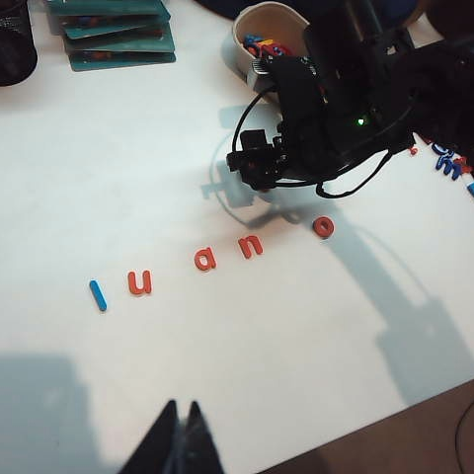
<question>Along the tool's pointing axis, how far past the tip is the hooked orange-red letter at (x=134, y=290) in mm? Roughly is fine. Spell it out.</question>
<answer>Three hundred two millimetres.</answer>
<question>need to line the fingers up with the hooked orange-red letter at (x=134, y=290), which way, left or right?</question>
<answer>Left.</answer>
